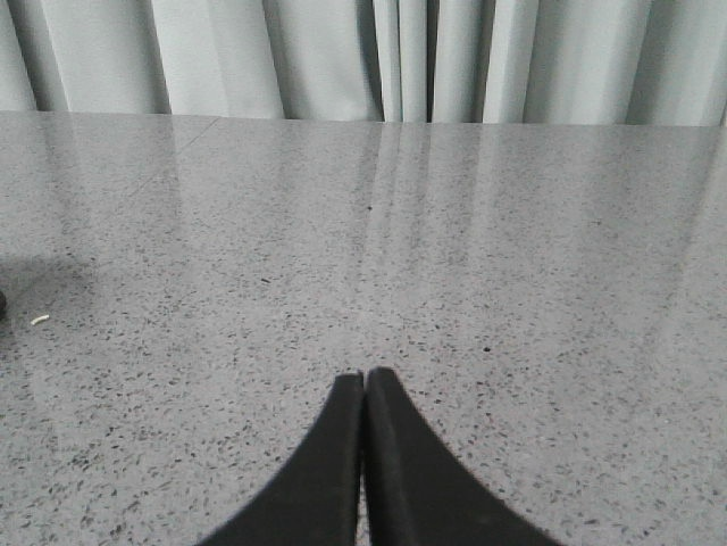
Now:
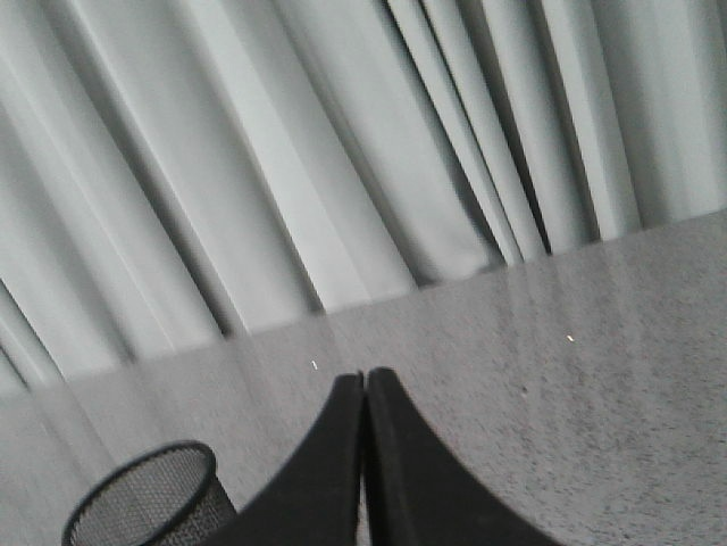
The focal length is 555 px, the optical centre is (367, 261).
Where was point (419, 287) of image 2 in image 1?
[286, 118]
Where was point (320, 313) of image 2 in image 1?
[165, 114]
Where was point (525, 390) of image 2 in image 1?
[370, 209]
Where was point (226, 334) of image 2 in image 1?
[40, 109]
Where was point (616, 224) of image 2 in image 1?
[499, 115]
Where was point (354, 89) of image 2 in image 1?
out of view
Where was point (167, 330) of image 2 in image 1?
out of view
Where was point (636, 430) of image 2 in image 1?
[471, 254]
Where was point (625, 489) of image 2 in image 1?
[446, 293]
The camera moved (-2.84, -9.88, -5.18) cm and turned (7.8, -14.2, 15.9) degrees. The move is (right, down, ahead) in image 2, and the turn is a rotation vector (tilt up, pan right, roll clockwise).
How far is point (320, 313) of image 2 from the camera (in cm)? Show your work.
Match in image 1: (165, 114)
Lens distortion: small
Corrected for the turn = (165, 114) rotated by (-7.8, 14.2, -15.9) degrees = (292, 236)
Shift in y = 236 - 313 = -77 px
Pixels from centre = 236 - 261 = -25 px
Depth = (focal length * move down - pixels from centre * move ahead) / shift = (555 * (-9.88) - (-25) * (-5.18)) / (-77) = (-5483.4 - 129.5) / (-77) = -5612.9 / (-77) = 72.9 cm
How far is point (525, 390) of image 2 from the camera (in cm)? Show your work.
Match in image 1: (370, 209)
Lens distortion: small
Corrected for the turn = (370, 209) rotated by (-7.8, 14.2, -15.9) degrees = (504, 265)
Shift in y = 265 - 390 = -125 px
Pixels from centre = 265 - 261 = 4 px
Depth = (focal length * move down - pixels from centre * move ahead) / shift = (555 * (-9.88) - 4 * (-5.18)) / (-125) = (-5483.4 - (-20.72)) / (-125) = -5462.68 / (-125) = 43.7 cm
